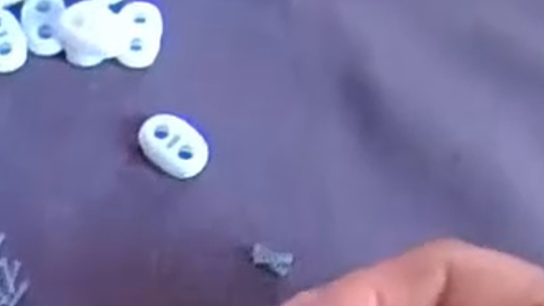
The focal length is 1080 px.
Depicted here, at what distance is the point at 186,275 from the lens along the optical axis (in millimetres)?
316

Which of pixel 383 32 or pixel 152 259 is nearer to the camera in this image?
pixel 152 259

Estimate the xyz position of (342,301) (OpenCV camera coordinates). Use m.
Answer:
(0.017, 0.035, 0.257)

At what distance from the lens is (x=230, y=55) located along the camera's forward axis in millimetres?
350

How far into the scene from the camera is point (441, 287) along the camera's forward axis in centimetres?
25.8

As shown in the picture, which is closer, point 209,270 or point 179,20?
point 209,270

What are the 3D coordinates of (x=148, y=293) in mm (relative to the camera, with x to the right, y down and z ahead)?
(-36, 41, 311)

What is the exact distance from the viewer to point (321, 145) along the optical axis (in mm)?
336

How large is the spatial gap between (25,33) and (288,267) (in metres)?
0.11

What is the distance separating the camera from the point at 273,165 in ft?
1.09

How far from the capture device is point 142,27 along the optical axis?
0.35m

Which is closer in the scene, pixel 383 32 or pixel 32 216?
pixel 32 216

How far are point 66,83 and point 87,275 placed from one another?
6.5 centimetres

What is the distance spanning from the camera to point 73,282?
309mm

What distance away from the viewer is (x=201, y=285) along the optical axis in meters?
0.32

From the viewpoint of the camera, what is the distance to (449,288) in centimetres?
25.9

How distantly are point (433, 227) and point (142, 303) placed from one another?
8.8 centimetres

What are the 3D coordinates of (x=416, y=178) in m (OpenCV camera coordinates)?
(0.043, 0.008, 0.329)

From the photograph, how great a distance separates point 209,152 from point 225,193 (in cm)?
1.4

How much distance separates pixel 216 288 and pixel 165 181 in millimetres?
38
